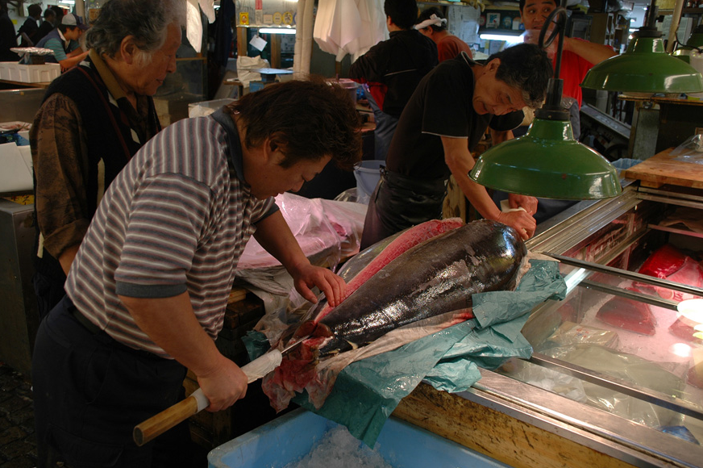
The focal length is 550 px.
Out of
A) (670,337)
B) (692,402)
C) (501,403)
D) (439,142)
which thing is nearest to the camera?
(501,403)

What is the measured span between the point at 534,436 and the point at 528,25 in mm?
3335

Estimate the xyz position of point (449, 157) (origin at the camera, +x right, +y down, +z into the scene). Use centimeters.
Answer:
(49, -39, 277)

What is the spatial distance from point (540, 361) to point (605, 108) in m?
13.2

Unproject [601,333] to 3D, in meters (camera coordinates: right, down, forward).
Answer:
(1.18, 0.47, 2.60)

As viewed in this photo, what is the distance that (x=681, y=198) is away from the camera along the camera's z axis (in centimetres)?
375

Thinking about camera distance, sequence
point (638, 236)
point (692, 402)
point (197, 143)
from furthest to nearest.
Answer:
point (638, 236), point (692, 402), point (197, 143)

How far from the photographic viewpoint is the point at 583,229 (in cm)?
313

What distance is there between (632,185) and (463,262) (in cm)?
227

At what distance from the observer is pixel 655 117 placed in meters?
5.22

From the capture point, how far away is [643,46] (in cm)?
235

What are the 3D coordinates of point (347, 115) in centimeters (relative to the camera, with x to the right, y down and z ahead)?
(-1, -32, 148)

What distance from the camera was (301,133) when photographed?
1.39 metres

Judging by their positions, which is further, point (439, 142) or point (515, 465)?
point (439, 142)

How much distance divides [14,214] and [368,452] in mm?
2511

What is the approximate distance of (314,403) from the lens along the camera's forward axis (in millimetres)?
1790

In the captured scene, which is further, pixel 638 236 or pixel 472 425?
pixel 638 236

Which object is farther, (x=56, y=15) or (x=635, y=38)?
(x=56, y=15)

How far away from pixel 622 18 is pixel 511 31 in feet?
9.92

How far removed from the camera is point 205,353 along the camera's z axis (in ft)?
4.69

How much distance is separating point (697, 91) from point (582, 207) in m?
1.33

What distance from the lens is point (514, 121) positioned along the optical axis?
129 inches

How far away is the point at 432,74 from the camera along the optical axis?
9.42 ft
